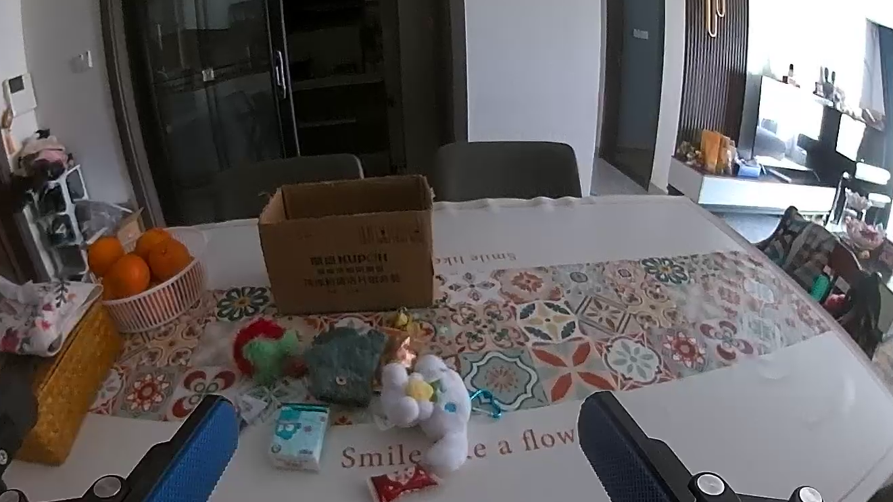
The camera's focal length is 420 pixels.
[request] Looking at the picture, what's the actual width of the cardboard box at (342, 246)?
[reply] 22.6 centimetres
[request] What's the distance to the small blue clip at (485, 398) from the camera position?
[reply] 45.1 centimetres
